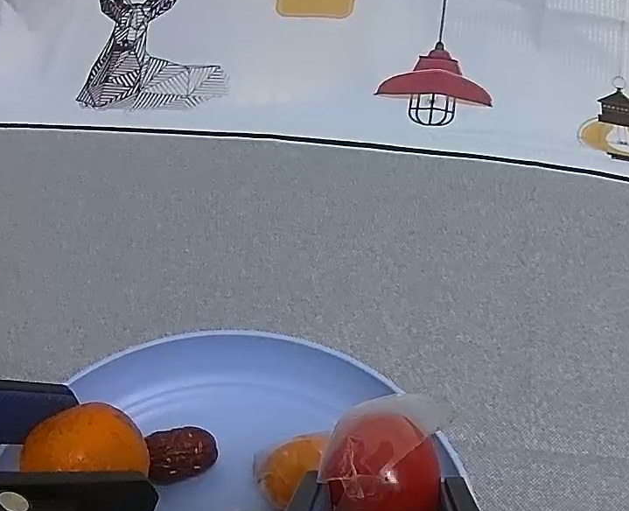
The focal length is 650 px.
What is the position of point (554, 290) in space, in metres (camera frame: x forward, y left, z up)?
(0.333, -0.128, -0.017)

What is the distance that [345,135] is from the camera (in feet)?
1.46

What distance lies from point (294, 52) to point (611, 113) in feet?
0.80

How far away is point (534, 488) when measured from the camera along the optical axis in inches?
9.87

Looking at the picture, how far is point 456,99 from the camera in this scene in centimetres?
45.8

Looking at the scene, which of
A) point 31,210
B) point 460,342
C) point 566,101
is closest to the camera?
point 460,342

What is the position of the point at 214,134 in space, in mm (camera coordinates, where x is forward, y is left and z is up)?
(458, 72, 87)

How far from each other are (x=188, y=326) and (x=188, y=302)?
17 millimetres

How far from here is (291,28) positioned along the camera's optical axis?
498 mm

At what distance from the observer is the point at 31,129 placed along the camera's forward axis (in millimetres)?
480

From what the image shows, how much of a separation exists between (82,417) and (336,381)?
0.13 metres

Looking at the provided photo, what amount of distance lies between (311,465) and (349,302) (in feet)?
0.39

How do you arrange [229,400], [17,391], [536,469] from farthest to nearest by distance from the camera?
[229,400], [536,469], [17,391]

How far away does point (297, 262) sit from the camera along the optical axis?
0.36 metres

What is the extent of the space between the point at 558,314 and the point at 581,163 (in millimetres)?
145

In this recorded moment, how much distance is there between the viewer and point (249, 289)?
347 mm

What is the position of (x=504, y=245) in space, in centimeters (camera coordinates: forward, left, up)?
(36.0, -10.7, 0.7)

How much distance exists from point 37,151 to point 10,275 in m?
0.13

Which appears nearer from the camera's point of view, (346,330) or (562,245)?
(346,330)

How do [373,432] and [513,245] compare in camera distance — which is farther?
[513,245]

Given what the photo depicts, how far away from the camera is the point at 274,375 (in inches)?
11.22

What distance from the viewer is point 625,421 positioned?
272 millimetres

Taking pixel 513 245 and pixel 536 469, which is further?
pixel 513 245
